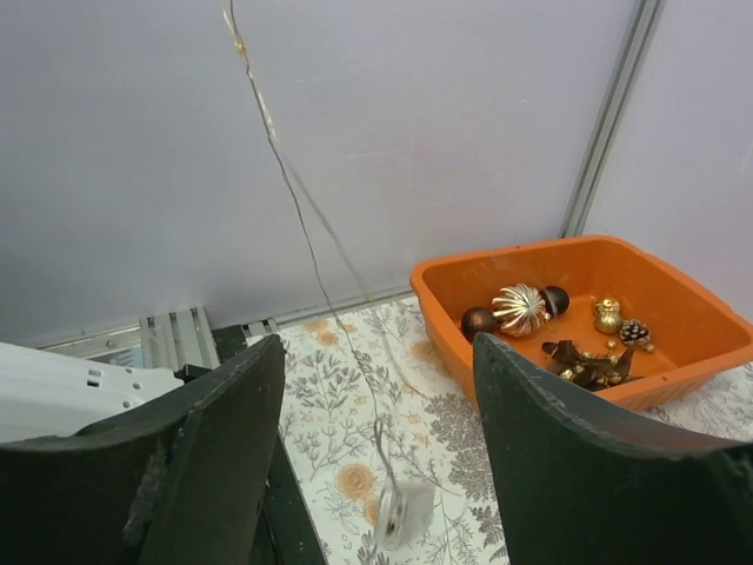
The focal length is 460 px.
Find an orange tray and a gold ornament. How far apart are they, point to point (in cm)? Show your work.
Orange tray: pixel (701, 340), depth ≈ 60.7 cm
Gold ornament: pixel (519, 306), depth ≈ 63.3 cm
Difference in the image plane ≈ 24.1 cm
Depth difference = 63.3 - 60.7 = 2.6 cm
Distance = sqrt(difference in the image plane^2 + depth difference^2) = sqrt(24.1^2 + 2.6^2) = 24.2 cm
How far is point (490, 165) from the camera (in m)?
0.775
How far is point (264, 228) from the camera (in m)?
0.663
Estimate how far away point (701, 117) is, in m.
0.692
